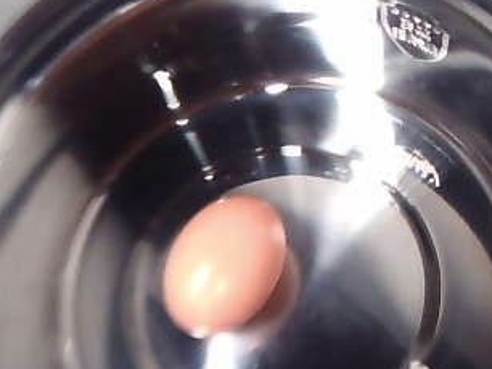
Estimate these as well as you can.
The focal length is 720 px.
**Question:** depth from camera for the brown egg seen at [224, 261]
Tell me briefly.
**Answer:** The brown egg seen at [224, 261] is at a depth of 27.1 centimeters.

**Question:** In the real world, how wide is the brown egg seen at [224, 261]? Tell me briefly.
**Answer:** The width of the brown egg seen at [224, 261] is 4.3 centimeters.

